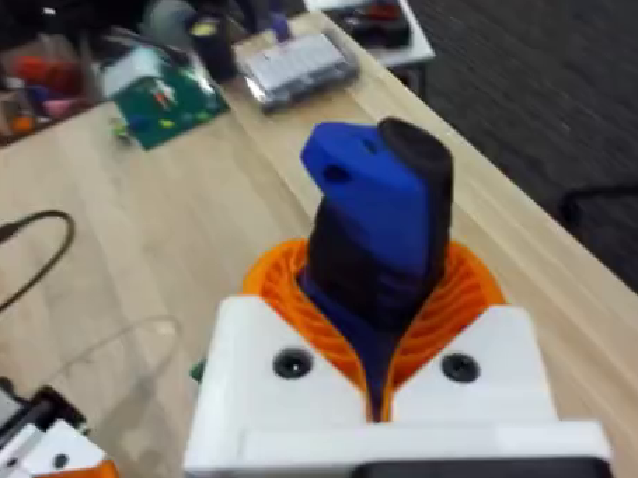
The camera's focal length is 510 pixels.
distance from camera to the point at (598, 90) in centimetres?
Around 214.4 centimeters.

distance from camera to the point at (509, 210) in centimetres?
Around 71.5 centimeters.

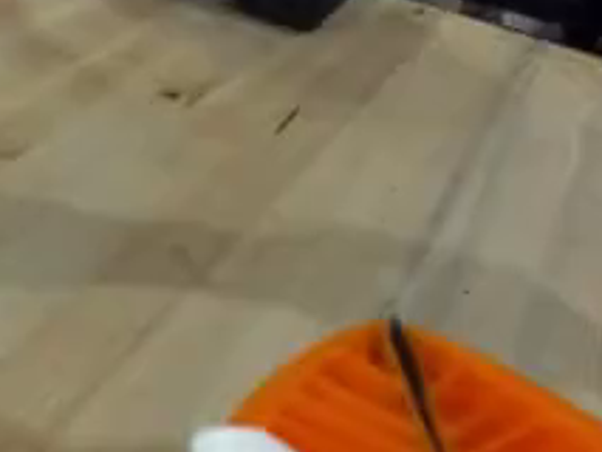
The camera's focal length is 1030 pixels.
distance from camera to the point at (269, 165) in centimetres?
Around 64.6 centimeters.

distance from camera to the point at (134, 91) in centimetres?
Around 69.3 centimeters.

